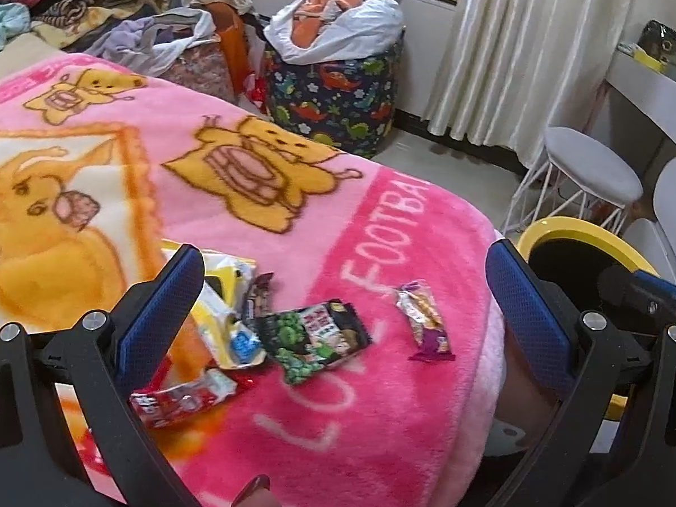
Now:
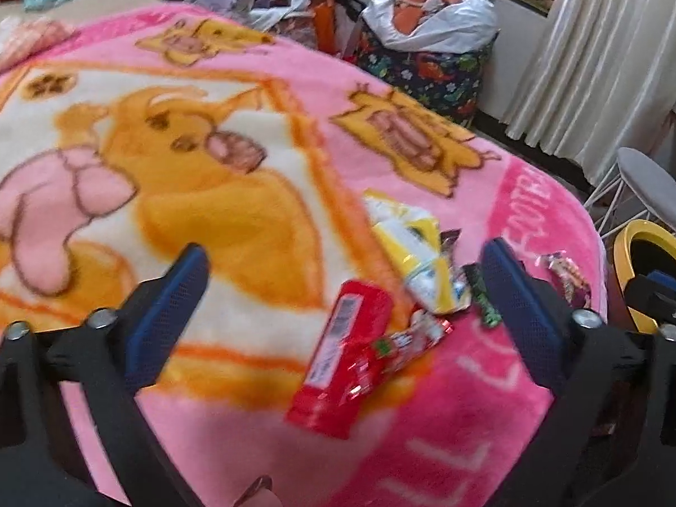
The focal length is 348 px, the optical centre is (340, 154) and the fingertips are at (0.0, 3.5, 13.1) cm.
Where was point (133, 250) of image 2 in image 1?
out of view
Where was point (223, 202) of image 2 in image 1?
[51, 263]
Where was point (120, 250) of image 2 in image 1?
out of view
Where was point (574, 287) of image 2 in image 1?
[423, 328]
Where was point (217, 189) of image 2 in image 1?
[48, 251]
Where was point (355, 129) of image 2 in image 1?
[185, 172]
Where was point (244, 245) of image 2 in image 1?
[62, 303]
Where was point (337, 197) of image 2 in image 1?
[152, 248]
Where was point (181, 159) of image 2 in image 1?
[33, 222]
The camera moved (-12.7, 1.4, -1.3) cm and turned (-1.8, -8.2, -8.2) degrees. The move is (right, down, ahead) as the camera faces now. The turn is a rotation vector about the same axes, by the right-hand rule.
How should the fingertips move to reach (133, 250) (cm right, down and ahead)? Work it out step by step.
Match in image 1: out of view, so can't triangulate
Depth by eye ~ 19.5 cm
Right of the camera ~ -13.8 cm
Down from the camera ~ 6.5 cm
Offset = (right, down, depth) - fingertips = (-13.8, 6.5, 19.5) - (0.0, 3.5, 13.1) = (-13.8, 3.0, 6.4) cm
Between the fingers? no
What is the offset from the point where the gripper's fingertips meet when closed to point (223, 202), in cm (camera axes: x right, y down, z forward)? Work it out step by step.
Match in image 1: (51, 263)
Lens distortion: too large to triangulate
Depth by eye ~ 24.3 cm
Right of the camera ~ -8.5 cm
Down from the camera ~ 3.6 cm
Offset = (right, down, depth) - fingertips = (-8.5, 3.6, 24.3) - (0.0, 3.5, 13.1) = (-8.5, 0.1, 11.2) cm
Between the fingers? no
